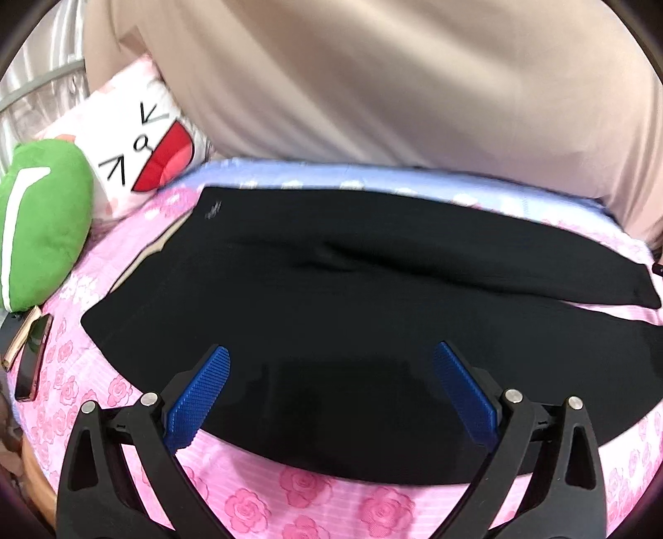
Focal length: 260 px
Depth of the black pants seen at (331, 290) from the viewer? 23.6cm.
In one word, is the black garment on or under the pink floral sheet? On
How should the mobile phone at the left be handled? It should be gripped gently by its edges so that the screen is not scratched or pressed hard.
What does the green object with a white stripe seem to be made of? It seems to be made of soft, padded fabric.
